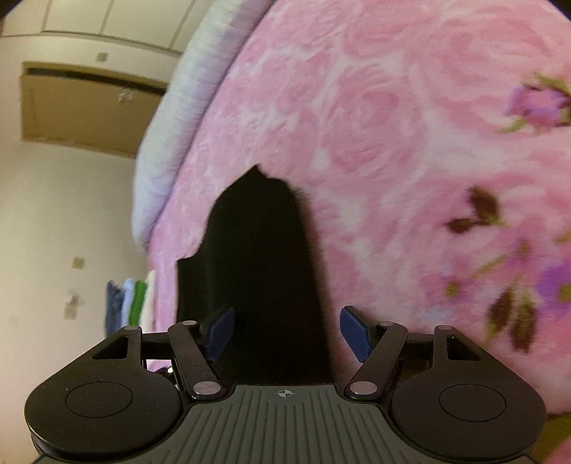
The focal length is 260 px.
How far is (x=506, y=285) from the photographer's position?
0.292 ft

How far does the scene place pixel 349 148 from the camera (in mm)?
195

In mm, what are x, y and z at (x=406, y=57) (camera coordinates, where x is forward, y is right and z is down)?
(152, 95, -146)

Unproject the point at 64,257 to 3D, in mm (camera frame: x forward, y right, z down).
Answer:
(1507, -1653, 91)

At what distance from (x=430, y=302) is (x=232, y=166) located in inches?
14.98

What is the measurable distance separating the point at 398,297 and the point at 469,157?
88 mm

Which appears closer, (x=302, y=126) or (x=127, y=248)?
(x=302, y=126)

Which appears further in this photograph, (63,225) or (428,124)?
(63,225)

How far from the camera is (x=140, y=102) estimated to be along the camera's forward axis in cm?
177.7

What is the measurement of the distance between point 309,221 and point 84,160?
9.019 feet

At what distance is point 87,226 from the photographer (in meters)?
1.74

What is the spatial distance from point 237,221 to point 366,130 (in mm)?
127

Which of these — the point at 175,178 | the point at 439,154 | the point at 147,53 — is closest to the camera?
the point at 439,154

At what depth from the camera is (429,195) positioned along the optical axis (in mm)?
132

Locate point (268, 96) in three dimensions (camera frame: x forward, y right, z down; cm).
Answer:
(36.7, -2.4, -23.2)

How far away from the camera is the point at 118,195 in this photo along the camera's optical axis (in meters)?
2.08

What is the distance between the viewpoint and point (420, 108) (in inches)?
5.59

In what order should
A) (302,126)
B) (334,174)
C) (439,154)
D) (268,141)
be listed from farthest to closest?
1. (268,141)
2. (302,126)
3. (334,174)
4. (439,154)

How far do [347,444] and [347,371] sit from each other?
4.49 inches

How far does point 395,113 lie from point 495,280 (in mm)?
129

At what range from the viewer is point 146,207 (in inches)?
38.58

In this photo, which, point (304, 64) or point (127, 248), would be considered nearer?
point (304, 64)

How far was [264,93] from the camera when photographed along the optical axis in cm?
38.2
